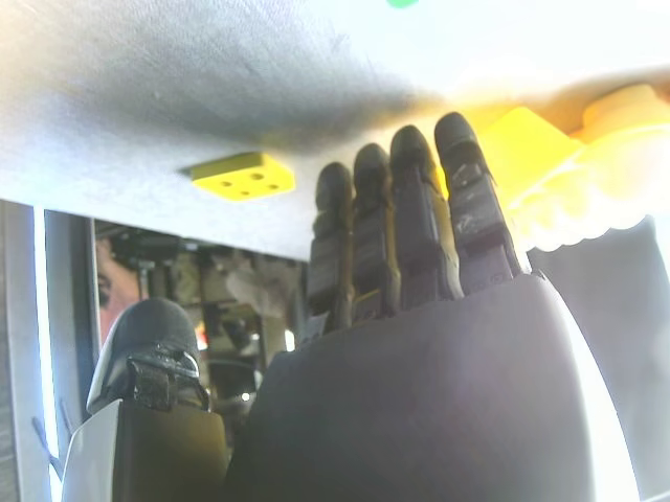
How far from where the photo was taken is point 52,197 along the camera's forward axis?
0.180 metres

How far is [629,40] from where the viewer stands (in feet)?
0.407

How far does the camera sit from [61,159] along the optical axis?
0.147 meters

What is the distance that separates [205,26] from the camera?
93mm

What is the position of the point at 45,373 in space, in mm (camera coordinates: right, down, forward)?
(-304, 104, 329)

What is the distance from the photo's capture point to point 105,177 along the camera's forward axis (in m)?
0.170

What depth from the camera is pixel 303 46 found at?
106mm

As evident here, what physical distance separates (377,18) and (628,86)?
0.433 ft

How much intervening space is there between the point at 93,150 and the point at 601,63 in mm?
212

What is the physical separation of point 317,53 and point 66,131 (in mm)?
100

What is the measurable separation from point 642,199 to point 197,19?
0.190 meters

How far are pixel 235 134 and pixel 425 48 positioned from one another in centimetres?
8.6

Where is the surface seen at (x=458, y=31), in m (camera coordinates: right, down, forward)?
(0.032, -0.075, 0.109)

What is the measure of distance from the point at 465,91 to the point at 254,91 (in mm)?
84

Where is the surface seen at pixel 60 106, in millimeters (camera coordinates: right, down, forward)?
(-101, -54, 114)

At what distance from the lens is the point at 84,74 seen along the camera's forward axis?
0.335 feet

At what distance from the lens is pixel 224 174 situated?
0.567 ft

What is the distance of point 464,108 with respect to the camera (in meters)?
0.156

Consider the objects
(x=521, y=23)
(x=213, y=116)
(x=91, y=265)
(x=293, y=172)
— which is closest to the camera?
(x=521, y=23)

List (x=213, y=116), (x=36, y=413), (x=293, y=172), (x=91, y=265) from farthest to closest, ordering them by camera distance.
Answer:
1. (x=91, y=265)
2. (x=36, y=413)
3. (x=293, y=172)
4. (x=213, y=116)

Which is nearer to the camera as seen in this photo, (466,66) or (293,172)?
(466,66)

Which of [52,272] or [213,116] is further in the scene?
[52,272]

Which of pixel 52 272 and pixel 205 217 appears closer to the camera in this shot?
pixel 205 217
